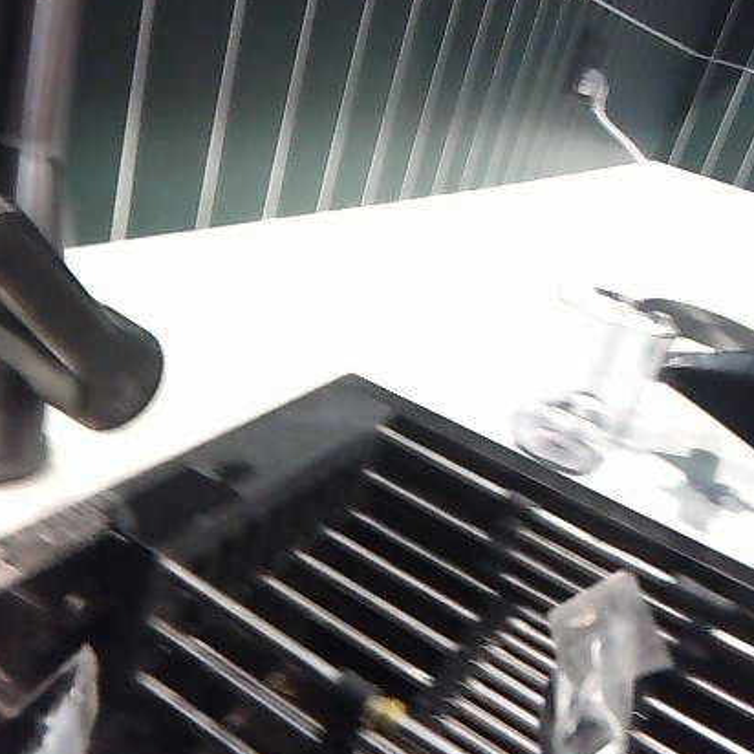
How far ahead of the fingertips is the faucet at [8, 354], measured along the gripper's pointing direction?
approximately 21.4 cm
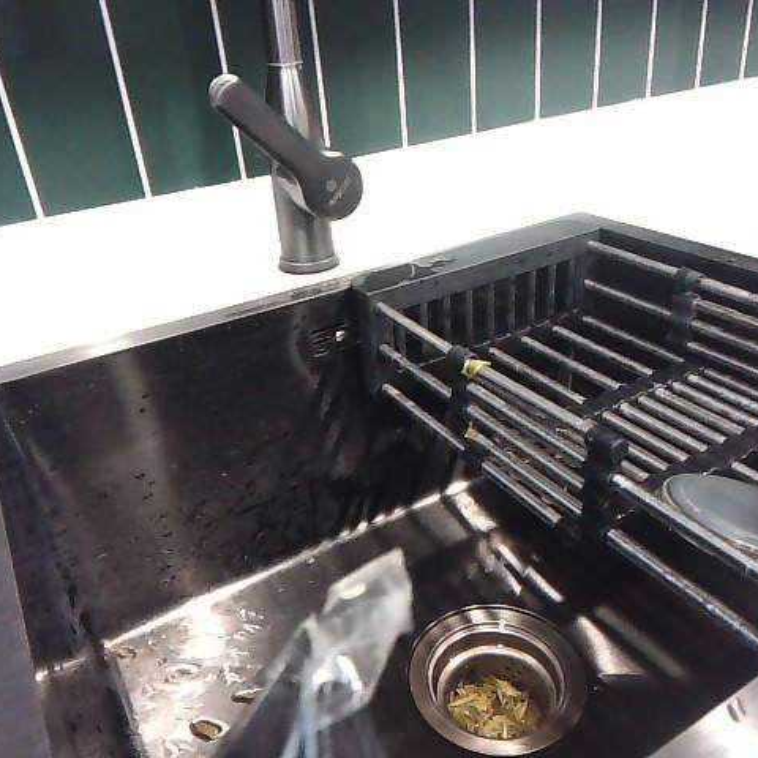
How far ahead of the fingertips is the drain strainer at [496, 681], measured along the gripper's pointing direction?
approximately 24.3 cm
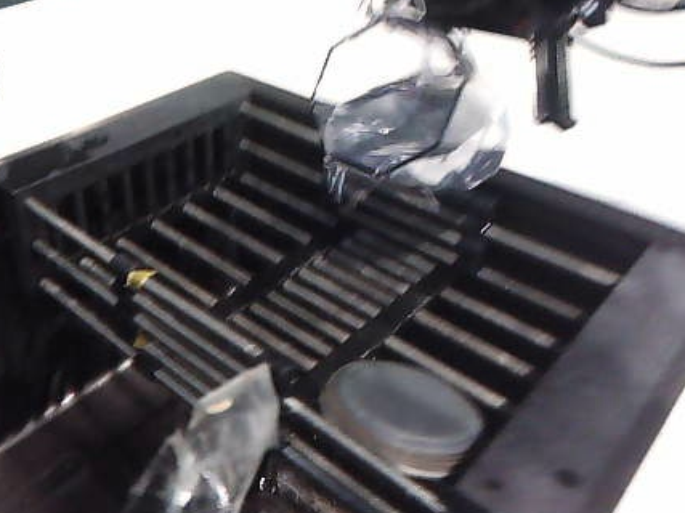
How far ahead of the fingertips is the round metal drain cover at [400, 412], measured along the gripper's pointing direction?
approximately 20.0 cm
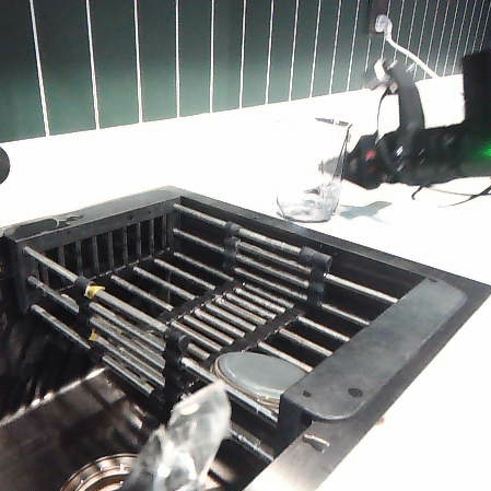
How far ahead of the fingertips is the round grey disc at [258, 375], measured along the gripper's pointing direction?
approximately 22.2 cm
